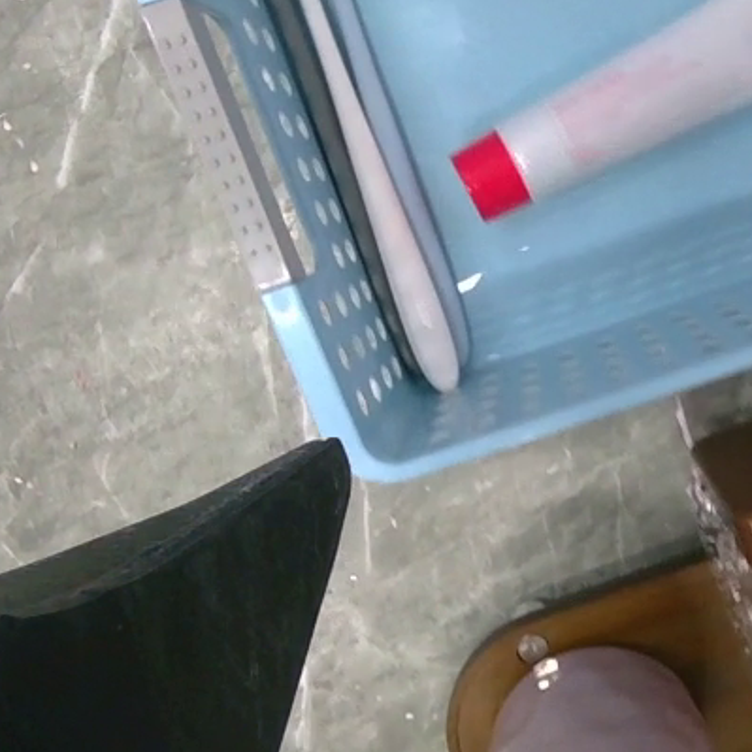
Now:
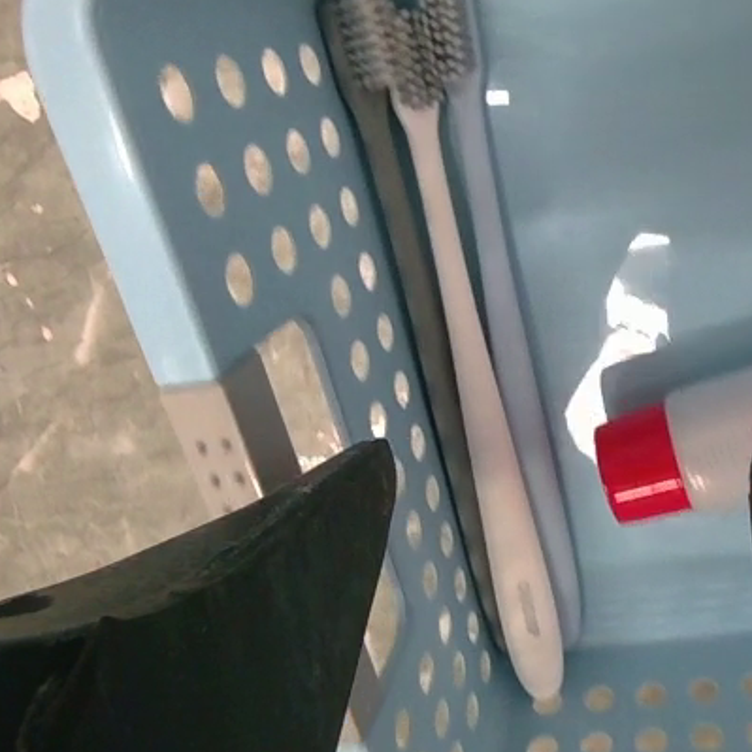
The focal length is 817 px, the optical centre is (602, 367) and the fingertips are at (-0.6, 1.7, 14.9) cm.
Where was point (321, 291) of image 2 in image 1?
[236, 16]
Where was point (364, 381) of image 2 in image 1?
[272, 93]
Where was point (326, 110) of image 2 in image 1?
out of view
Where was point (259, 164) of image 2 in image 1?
out of view
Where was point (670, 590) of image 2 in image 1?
[527, 302]
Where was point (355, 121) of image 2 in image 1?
out of view
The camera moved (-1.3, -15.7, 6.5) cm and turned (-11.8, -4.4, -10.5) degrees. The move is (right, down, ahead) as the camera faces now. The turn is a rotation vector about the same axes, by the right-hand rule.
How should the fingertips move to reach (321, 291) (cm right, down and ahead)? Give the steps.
Same point in image 1: (236, 16)
Lens distortion: small
With the camera's turn undone = (236, 16) rotated by (11.8, 4.4, 10.5) degrees = (360, -255)
Disparity in y = -255 - 291 = -546 px
Pixels from centre = -255 - 367 = -622 px
Depth = (focal length × move down - pixels from centre × move ahead) / disparity = (817 × (-15.7) - (-622) × 6.5) / (-546) = (-12826.9 - (-4043)) / (-546) = -8783.9 / (-546) = 16.1 cm
Right of the camera = (x - centre x) × depth / focal length = (321 - 602) × 16.1 / 817 = -5.5 cm
Down from the camera = (y - centre y) × depth / focal length = (291 - 367) × 16.1 / 817 = -1.5 cm
From the fingertips = (right, down, depth) - fingertips = (-5.5, -1.5, 16.1) - (-0.6, 1.7, 14.9) = (-4.9, -3.2, 1.2) cm
Between the fingers? no
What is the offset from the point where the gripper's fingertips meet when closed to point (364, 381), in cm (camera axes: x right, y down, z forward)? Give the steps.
Same point in image 1: (272, 93)
Lens distortion: small
With the camera's turn undone = (272, 93) rotated by (11.8, 4.4, 10.5) degrees = (388, -157)
Disparity in y = -157 - 381 = -538 px
Pixels from centre = -157 - 367 = -524 px
Depth = (focal length × move down - pixels from centre × move ahead) / disparity = (817 × (-15.7) - (-524) × 6.5) / (-538) = (-12826.9 - (-3406)) / (-538) = -9420.9 / (-538) = 17.5 cm
Right of the camera = (x - centre x) × depth / focal length = (364 - 602) × 17.5 / 817 = -5.1 cm
Down from the camera = (y - centre y) × depth / focal length = (381 - 367) × 17.5 / 817 = 0.3 cm
From the fingertips = (right, down, depth) - fingertips = (-5.1, 0.3, 17.5) - (-0.6, 1.7, 14.9) = (-4.5, -1.4, 2.6) cm
Between the fingers? no
